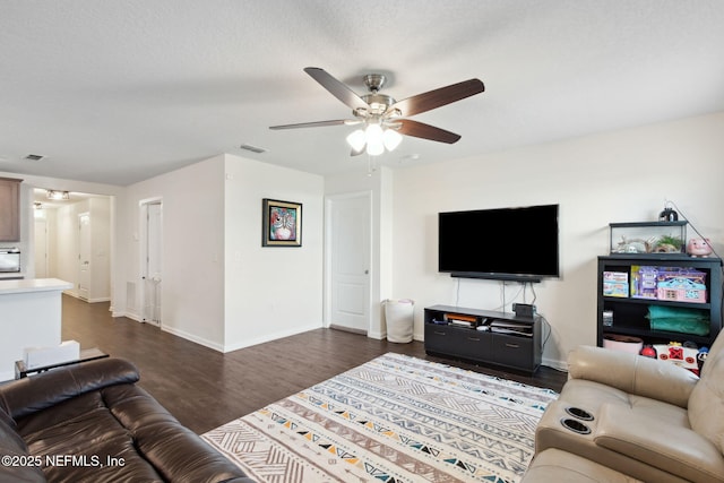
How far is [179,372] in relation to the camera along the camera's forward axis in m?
3.49

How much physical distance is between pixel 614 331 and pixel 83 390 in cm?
405

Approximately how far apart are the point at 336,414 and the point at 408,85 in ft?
8.13

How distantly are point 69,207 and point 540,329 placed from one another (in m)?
10.9

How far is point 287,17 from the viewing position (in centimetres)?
169

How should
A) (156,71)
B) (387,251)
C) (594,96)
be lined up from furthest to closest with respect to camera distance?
(387,251) → (594,96) → (156,71)

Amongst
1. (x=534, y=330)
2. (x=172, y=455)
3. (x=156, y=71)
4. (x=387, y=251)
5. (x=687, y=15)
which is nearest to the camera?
(x=172, y=455)

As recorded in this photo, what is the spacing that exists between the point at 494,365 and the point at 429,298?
1.26 m

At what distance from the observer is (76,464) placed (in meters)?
1.35

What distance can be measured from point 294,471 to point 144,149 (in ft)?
12.4

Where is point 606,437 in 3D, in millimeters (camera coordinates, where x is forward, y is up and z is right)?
(1323, -759, 950)

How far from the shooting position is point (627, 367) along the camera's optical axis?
203 centimetres

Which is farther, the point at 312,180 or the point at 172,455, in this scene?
the point at 312,180

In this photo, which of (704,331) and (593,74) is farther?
(704,331)

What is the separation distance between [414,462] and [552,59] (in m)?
2.57

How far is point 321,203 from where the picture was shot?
548 cm

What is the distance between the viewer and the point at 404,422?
2.51 metres

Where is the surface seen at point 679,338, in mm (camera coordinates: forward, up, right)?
(2881, -822, 2681)

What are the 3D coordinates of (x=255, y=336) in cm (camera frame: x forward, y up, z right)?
(449, -125, -141)

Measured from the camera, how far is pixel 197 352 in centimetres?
415

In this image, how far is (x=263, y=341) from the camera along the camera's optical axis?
4.56m

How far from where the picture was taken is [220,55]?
2012 millimetres

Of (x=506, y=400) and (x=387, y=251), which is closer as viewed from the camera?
(x=506, y=400)
